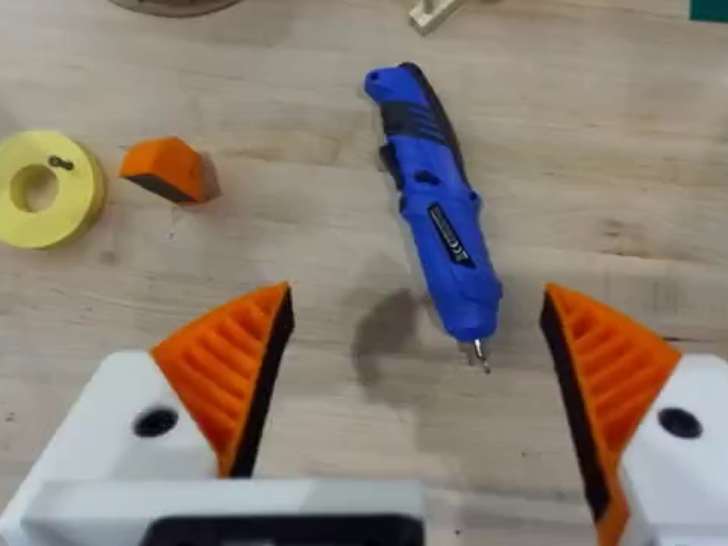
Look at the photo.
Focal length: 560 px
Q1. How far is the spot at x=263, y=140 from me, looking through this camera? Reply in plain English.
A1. Roughly 43 cm.

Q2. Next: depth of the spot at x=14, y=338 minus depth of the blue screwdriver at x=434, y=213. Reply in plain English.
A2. About 6 cm.

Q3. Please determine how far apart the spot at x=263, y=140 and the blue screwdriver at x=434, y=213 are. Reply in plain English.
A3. About 15 cm.

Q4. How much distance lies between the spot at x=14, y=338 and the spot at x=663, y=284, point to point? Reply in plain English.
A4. Somewhere around 48 cm.

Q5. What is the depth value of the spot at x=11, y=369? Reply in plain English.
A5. 43 cm or so.

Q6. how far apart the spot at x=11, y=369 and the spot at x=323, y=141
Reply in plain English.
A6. ~29 cm

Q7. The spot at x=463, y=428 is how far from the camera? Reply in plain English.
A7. It's about 40 cm away.

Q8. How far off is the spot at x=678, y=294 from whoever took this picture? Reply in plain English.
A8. 39 cm or so.

